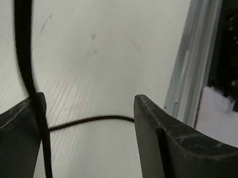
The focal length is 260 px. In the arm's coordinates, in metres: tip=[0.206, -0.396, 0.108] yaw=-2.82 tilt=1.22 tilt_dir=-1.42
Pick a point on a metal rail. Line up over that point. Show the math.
Metal rail: pixel (194, 55)
Going straight down, the gripper lands at: (50, 115)
Offset right in the image ~ 0.174 m
Offset up in the image ~ 0.082 m
Image right, in the arm's axes = (cos(yaw), sin(yaw)) = (cos(-2.82), sin(-2.82)) = (-0.949, -0.316)
Image up, in the arm's axes = (-sin(yaw), cos(yaw)) = (0.316, -0.949)
Move = offset right * image right + offset up * image up = 0.174 * (-0.949, -0.316) + 0.082 * (0.316, -0.949) = (-0.139, -0.133) m
Goal = tip + move = (0.206, -0.396) + (-0.139, -0.133) = (0.067, -0.529) m
Length of the move = sqrt((-0.139)**2 + (-0.133)**2) = 0.192 m
Lined up already (within 0.02 m)? 0.192 >= 0.02, so no
